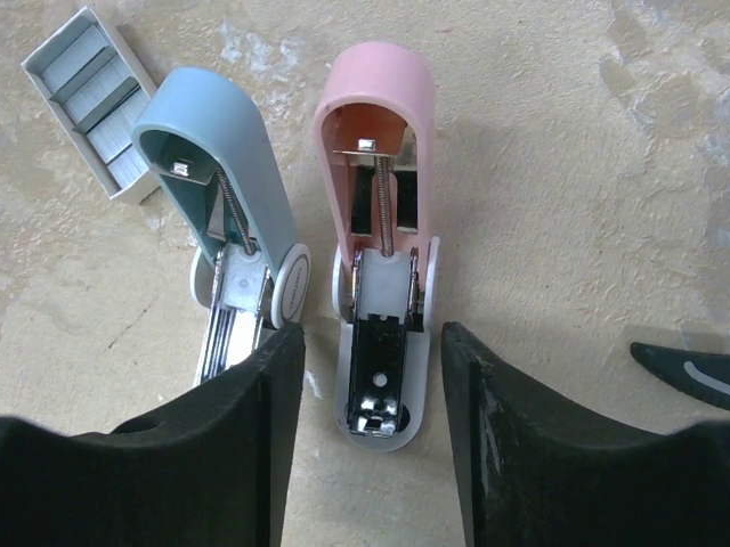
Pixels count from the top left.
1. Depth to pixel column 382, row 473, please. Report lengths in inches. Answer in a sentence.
The camera is separated from pixel column 382, row 473 by 6.2 in.
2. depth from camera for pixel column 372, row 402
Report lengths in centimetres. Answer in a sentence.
Along the camera's viewing axis, pixel column 372, row 402 is 14.5 cm out.
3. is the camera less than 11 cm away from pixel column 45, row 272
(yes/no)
no
